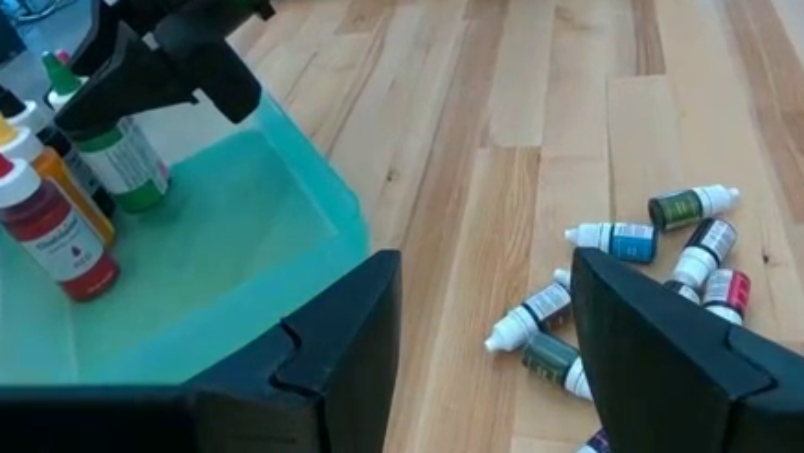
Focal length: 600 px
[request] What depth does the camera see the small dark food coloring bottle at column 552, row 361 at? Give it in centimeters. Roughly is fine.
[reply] Approximately 27 centimetres.
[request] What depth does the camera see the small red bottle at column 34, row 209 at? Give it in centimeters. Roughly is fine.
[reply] Approximately 33 centimetres.
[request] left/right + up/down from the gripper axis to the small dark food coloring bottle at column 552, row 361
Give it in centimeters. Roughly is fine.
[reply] Right 4 centimetres and down 11 centimetres.
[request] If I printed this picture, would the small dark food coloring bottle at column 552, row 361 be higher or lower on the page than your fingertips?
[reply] Lower.
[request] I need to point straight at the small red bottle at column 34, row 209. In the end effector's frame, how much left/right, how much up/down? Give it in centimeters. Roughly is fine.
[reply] Left 24 centimetres and down 8 centimetres.
